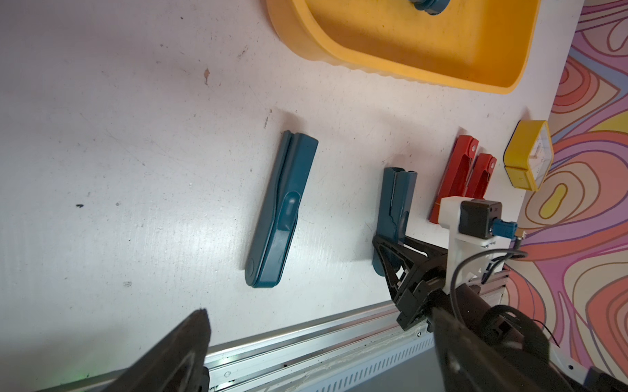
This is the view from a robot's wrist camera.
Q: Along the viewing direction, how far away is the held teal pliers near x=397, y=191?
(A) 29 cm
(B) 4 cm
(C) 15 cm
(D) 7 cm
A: A
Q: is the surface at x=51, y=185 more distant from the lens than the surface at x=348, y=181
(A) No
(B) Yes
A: A
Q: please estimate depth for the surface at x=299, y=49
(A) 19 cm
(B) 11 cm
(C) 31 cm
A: A
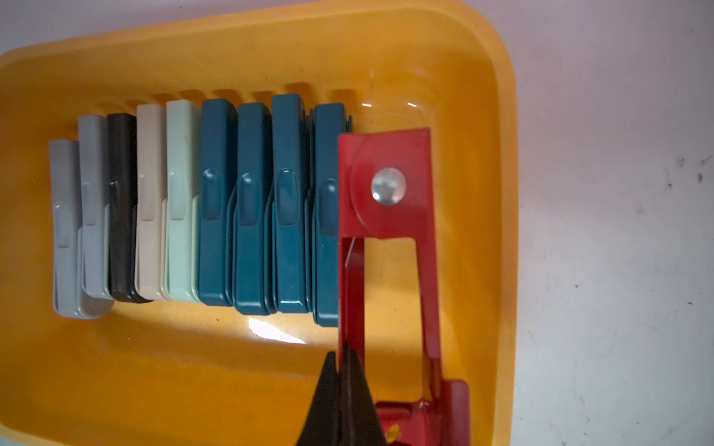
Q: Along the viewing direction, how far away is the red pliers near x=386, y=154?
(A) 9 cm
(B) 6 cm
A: A
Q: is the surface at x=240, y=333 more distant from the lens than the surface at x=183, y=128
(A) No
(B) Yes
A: B
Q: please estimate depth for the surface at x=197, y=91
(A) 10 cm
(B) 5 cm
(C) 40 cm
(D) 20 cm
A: D
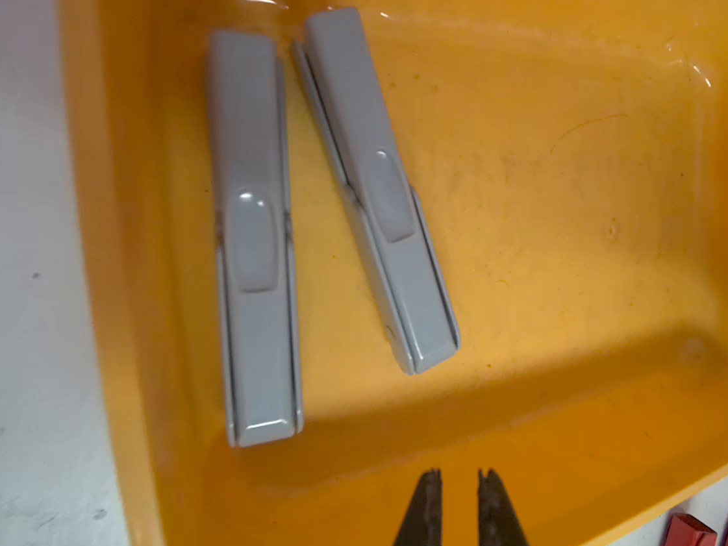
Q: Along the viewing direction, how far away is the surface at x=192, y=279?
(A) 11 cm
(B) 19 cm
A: B
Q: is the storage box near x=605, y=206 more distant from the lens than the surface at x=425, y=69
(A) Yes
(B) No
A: A
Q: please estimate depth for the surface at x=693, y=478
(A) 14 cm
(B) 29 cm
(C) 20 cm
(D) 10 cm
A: C
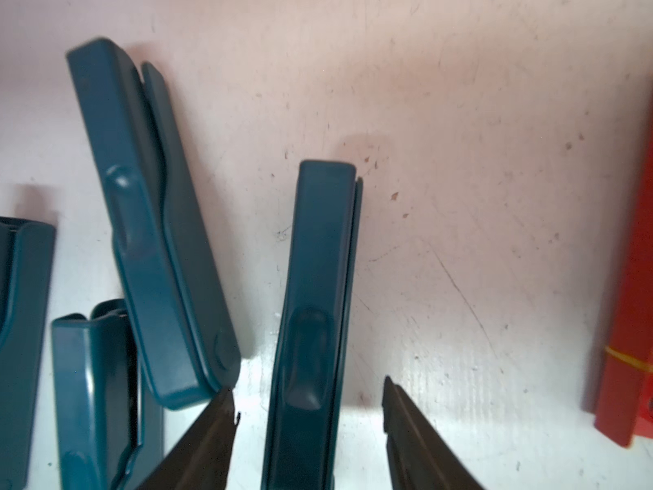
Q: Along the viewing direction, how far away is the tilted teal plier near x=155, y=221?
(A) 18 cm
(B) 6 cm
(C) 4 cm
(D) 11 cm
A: D
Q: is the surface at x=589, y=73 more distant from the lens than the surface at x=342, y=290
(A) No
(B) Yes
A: B
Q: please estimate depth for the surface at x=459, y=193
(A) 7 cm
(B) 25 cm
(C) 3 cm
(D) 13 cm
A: D
